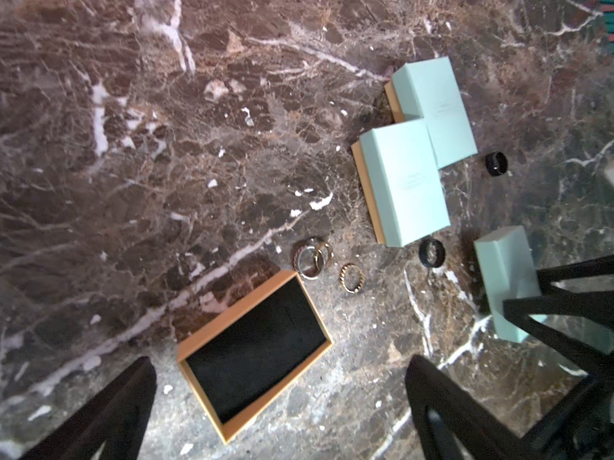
point (556, 157) camera distance (centimeters)	34.7
est. distance point (380, 137) to point (572, 65) (centimeters)	39.1
point (380, 137) range from camera (centimeters)	18.4
depth of point (57, 315) (centimeters)	12.0
estimated 3D distance, point (461, 84) to point (181, 358) (centimeters)	33.2
true distance point (13, 194) to point (57, 315) (centimeters)	6.2
farther from lens, point (572, 65) or point (13, 194)	point (572, 65)
